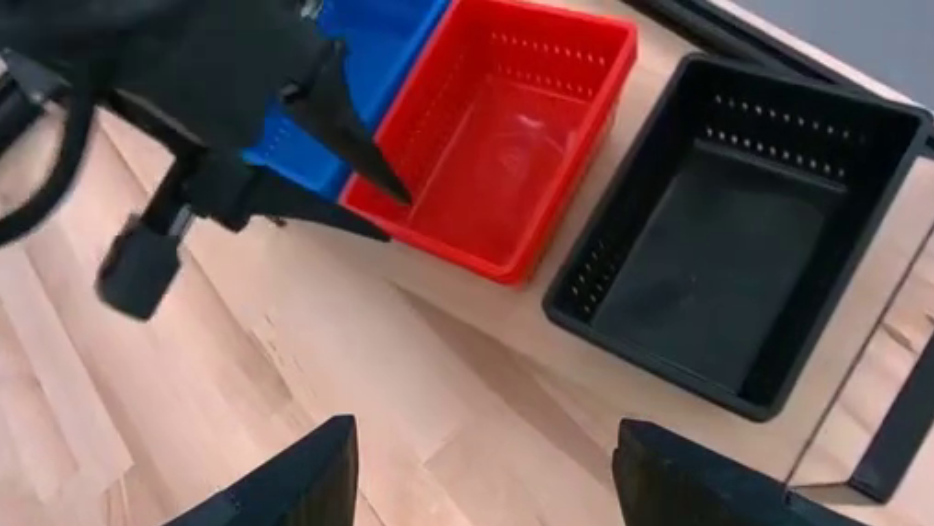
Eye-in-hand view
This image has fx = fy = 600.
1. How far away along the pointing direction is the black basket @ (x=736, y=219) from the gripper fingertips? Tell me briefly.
Looking down the gripper's axis, the fingertips are behind the black basket @ (x=736, y=219) by 0.235 meters.
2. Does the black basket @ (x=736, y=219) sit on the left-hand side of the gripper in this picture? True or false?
False
